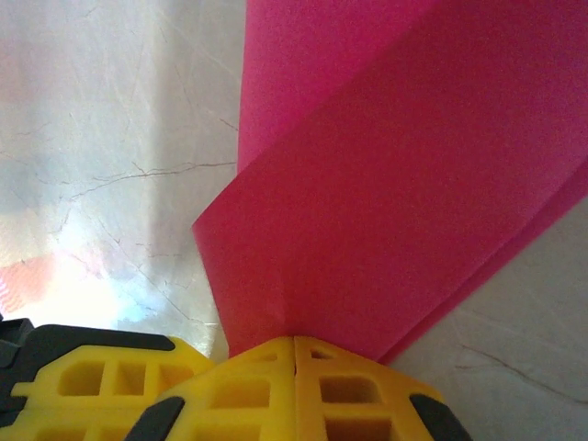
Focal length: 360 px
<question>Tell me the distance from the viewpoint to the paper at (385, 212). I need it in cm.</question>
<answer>around 6.6 cm</answer>
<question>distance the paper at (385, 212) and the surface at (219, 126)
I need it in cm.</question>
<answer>around 5.0 cm</answer>
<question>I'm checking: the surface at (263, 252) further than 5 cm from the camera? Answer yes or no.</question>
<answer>yes</answer>
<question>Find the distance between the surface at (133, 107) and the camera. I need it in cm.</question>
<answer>around 11.3 cm</answer>
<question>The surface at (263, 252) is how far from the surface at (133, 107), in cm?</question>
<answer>around 6.7 cm</answer>
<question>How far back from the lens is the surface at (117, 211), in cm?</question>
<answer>around 13.7 cm</answer>
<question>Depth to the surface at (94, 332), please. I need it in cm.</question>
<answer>around 10.7 cm</answer>
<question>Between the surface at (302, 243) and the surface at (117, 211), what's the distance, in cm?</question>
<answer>around 9.1 cm</answer>
